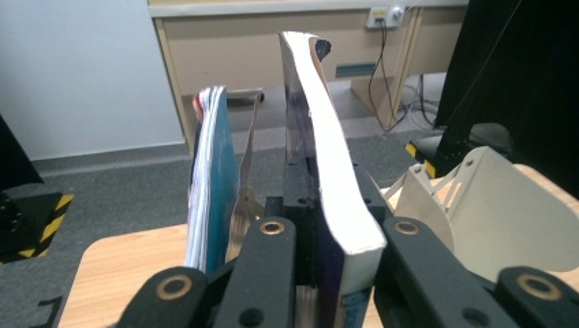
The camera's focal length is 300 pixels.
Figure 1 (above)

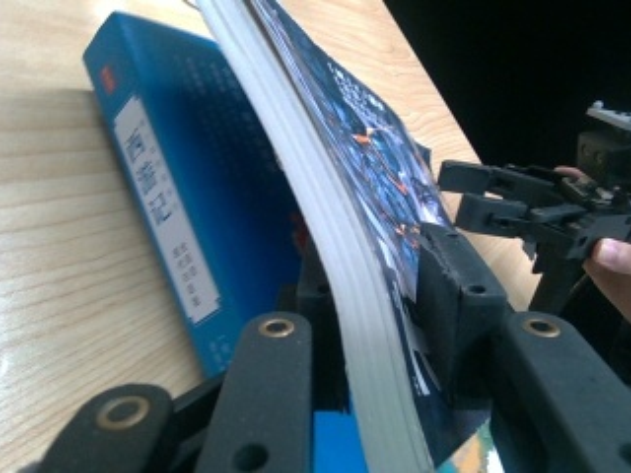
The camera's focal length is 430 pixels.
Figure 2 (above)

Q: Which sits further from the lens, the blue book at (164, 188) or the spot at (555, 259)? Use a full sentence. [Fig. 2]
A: Ranking the spot at (555, 259) and the blue book at (164, 188) by depth, the farther comes out as the spot at (555, 259).
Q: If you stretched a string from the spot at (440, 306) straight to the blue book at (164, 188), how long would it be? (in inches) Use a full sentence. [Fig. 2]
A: The Euclidean distance from the spot at (440, 306) to the blue book at (164, 188) measures 4 inches.
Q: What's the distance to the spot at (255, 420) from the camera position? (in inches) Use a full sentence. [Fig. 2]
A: The camera sees the spot at (255, 420) at a depth of 2 inches.
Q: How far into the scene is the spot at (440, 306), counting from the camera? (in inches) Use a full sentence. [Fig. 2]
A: Seen from the camera, the spot at (440, 306) lies at a depth of 3 inches.
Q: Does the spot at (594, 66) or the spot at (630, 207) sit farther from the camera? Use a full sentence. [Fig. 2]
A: Of the spot at (594, 66) and the spot at (630, 207), the one sitting further away is the spot at (594, 66).
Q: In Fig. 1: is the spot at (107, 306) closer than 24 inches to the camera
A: yep
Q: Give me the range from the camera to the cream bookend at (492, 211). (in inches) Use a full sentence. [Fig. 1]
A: The range from the camera to the cream bookend at (492, 211) is 14 inches.
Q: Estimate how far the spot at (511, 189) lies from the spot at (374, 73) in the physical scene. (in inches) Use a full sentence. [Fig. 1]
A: The Euclidean distance from the spot at (374, 73) to the spot at (511, 189) measures 55 inches.
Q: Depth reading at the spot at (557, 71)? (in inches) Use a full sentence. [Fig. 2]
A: The spot at (557, 71) lies at roughly 40 inches from the camera.
